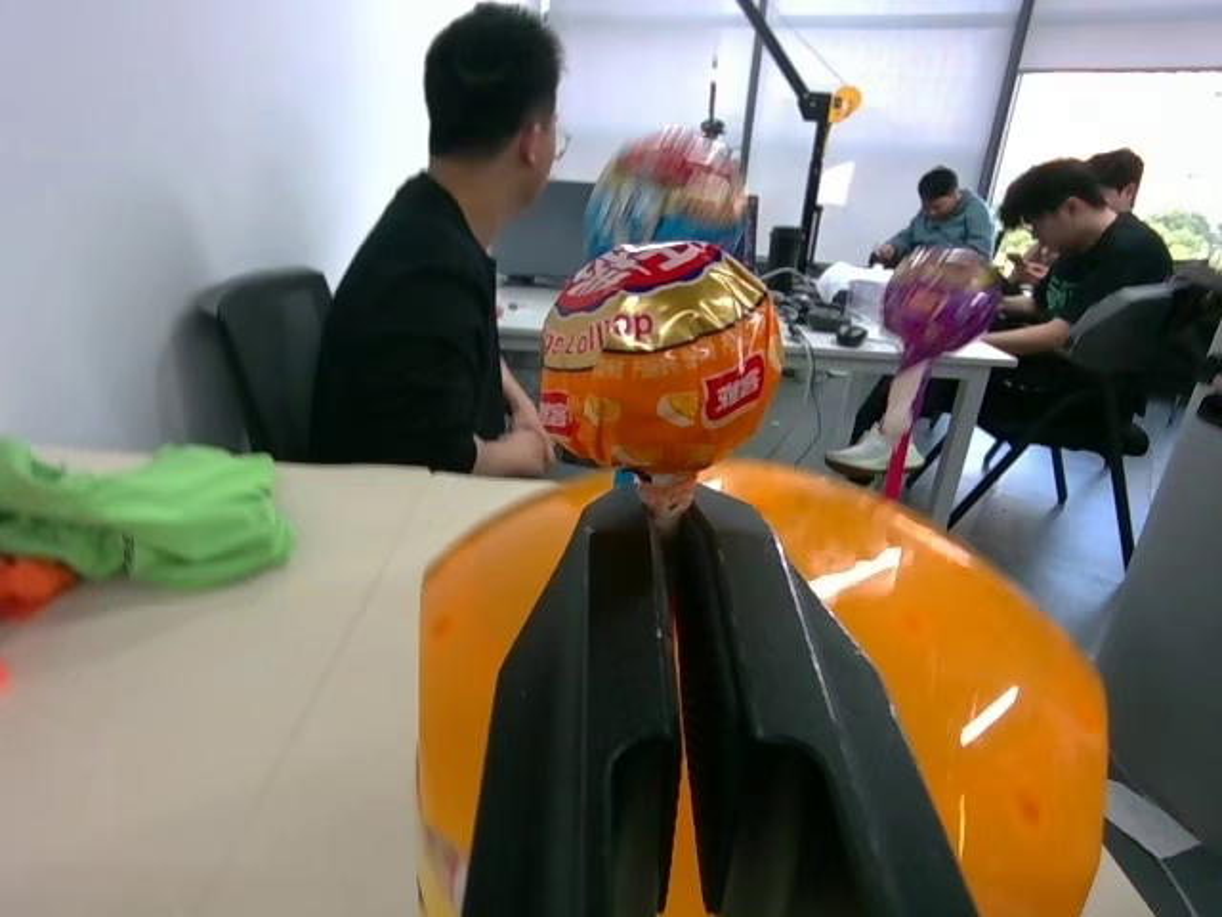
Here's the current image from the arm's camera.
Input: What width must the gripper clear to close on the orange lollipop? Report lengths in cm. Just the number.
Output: 2.7
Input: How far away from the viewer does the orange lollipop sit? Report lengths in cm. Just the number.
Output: 7.9
